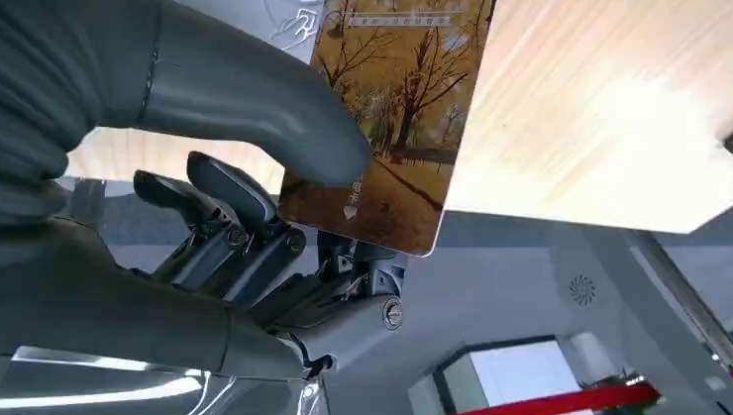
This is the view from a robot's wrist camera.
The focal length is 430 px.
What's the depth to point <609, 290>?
The distance between the lens and point <609, 290> is 123.4 centimeters.
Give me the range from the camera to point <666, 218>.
Relative to the camera, point <666, 218> sits at a depth of 45.7 centimeters.
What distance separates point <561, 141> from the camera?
Along the camera's viewing axis, point <561, 141> is 31.3 centimeters out.
